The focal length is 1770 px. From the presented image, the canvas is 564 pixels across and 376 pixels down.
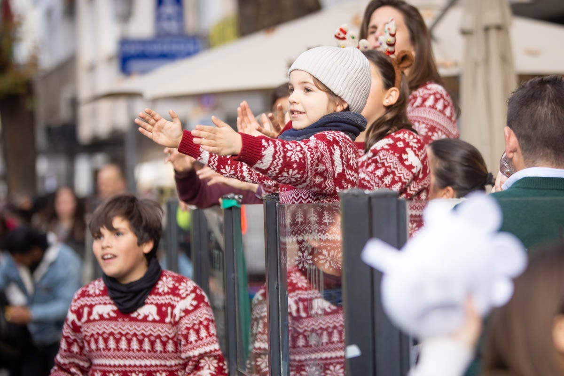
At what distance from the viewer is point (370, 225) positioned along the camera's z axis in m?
4.39

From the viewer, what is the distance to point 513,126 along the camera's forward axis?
4855mm

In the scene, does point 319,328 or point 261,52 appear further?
point 261,52

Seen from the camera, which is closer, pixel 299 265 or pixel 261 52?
pixel 299 265

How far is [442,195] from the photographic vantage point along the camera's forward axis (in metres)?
7.80

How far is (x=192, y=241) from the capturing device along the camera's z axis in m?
8.84

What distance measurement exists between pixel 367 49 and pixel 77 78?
50247 mm

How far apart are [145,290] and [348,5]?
797cm

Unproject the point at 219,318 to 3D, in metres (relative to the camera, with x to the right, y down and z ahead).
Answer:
(-0.28, 0.59, 7.95)

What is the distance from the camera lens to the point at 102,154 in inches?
2120

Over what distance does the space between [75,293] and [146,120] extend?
4.86 feet

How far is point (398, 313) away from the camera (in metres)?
2.88

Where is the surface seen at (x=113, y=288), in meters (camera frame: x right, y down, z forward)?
(-0.67, 0.40, 6.97)

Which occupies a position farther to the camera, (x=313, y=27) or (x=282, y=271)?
(x=313, y=27)

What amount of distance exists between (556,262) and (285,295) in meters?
2.79

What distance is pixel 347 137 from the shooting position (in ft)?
18.6

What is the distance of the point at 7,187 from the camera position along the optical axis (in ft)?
113

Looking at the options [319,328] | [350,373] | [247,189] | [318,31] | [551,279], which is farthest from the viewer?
[318,31]

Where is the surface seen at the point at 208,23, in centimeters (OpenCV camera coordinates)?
(-162, -362, 3900)

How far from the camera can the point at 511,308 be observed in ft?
9.87

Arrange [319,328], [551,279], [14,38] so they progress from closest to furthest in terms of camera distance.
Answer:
[551,279] → [319,328] → [14,38]

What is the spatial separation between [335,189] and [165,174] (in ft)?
99.7

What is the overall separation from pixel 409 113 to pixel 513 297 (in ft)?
16.5
